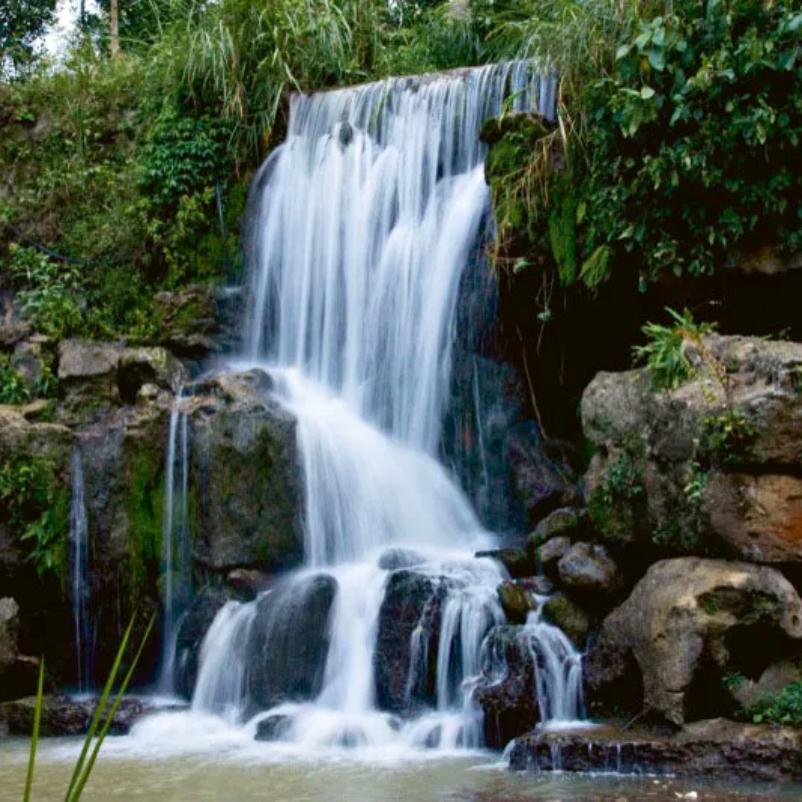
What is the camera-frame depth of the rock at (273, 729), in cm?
794.9
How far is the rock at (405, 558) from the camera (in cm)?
910.9
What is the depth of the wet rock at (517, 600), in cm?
802.3
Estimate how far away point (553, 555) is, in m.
8.383
